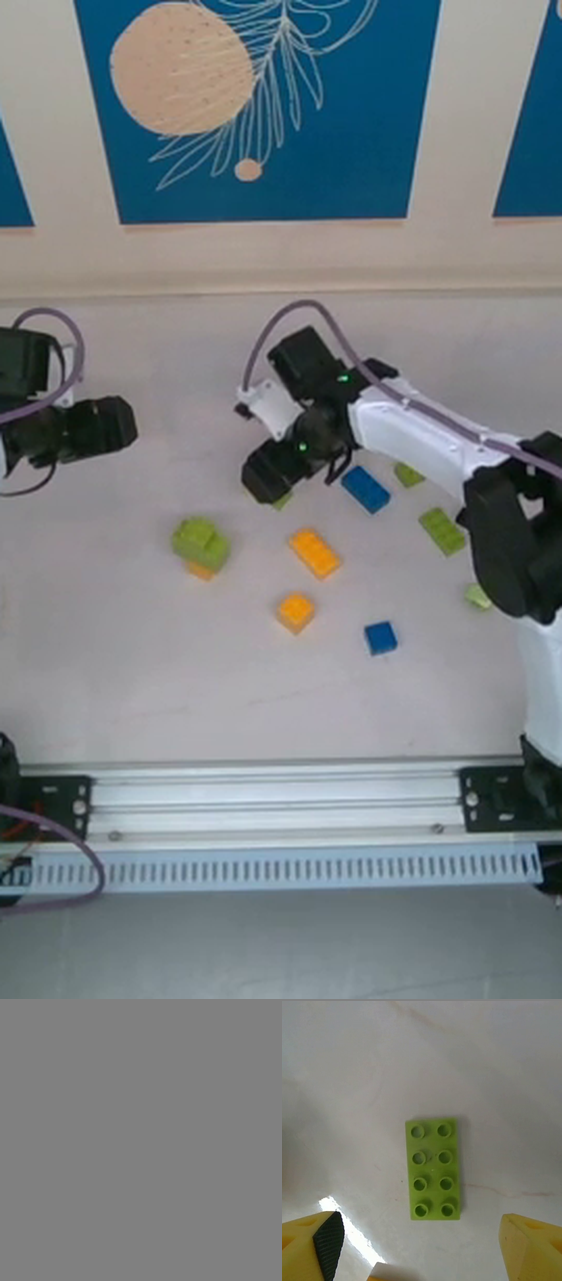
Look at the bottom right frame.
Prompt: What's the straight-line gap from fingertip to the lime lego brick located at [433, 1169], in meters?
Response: about 0.052 meters

